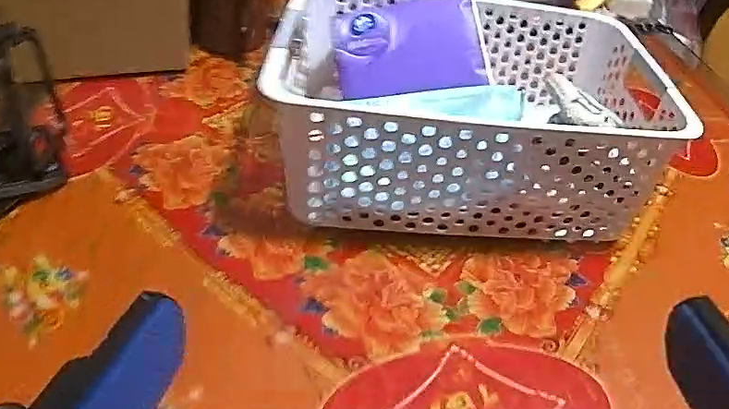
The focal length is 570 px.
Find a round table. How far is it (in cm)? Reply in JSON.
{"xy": [219, 361], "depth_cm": 31.5}
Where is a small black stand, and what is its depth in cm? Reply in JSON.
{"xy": [11, 130], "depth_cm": 38.5}
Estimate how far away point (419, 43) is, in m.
0.450
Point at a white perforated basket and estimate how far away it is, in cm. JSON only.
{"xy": [441, 176], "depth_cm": 37.2}
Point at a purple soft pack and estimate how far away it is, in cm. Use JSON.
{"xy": [413, 47], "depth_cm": 44.9}
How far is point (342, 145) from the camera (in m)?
0.357
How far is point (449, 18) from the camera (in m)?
0.455
